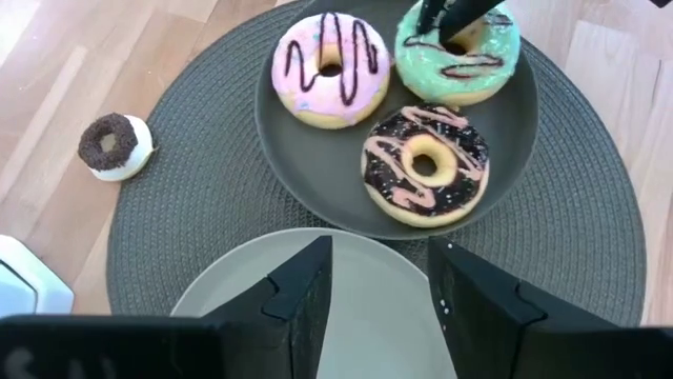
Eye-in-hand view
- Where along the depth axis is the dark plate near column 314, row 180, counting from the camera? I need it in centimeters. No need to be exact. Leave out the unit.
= 24
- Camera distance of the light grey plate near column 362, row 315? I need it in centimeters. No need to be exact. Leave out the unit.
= 22
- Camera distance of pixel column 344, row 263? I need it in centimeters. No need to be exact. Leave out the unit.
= 23
